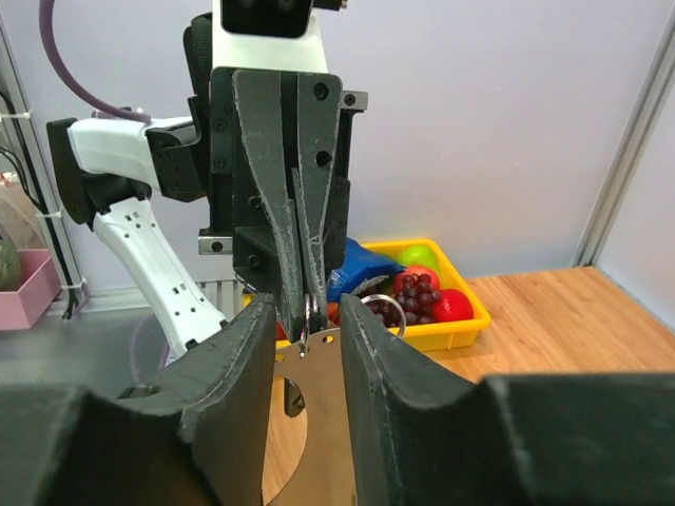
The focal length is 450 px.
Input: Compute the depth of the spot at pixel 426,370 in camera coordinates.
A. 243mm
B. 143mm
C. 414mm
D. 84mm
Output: D
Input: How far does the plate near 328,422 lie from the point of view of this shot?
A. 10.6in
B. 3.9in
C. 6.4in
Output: C
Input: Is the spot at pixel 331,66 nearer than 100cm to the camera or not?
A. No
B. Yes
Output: B
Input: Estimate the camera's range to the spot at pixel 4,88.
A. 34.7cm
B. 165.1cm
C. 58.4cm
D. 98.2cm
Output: C
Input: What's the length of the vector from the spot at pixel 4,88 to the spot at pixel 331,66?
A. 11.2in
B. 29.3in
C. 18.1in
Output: C
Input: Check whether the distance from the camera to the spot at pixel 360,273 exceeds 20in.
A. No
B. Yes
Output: B
